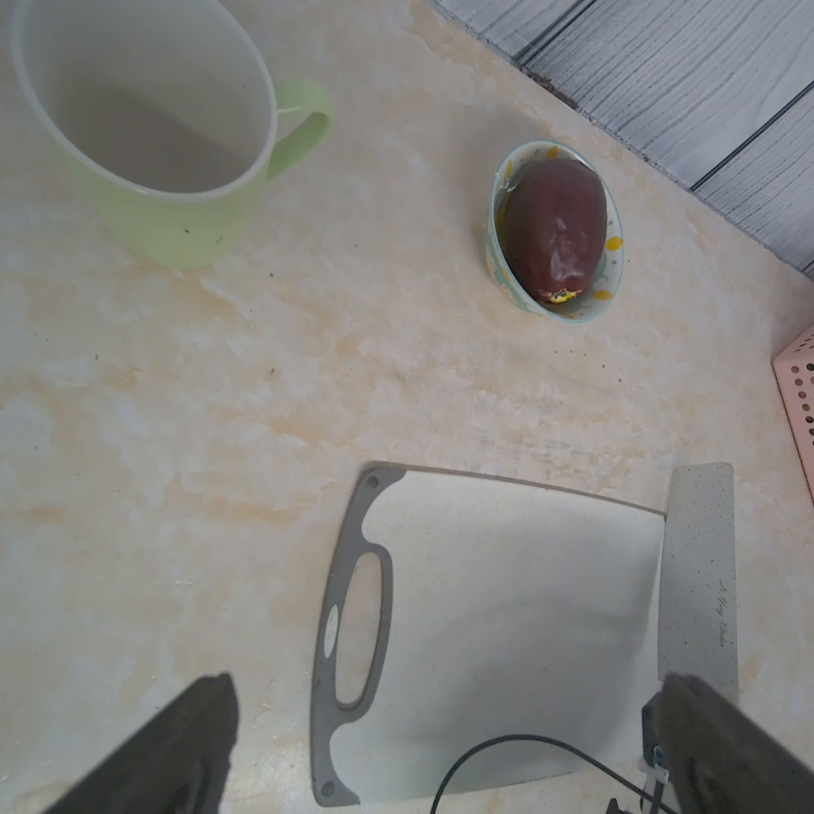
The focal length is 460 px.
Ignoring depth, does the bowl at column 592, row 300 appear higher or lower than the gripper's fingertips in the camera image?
higher
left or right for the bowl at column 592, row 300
right
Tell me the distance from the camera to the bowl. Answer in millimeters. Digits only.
340
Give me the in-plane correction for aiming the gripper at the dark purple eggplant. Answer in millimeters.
82 to the right, 68 up
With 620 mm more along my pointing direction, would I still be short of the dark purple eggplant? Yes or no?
no
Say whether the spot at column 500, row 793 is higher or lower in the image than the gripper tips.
lower
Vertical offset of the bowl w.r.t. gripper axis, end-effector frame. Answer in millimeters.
11 up
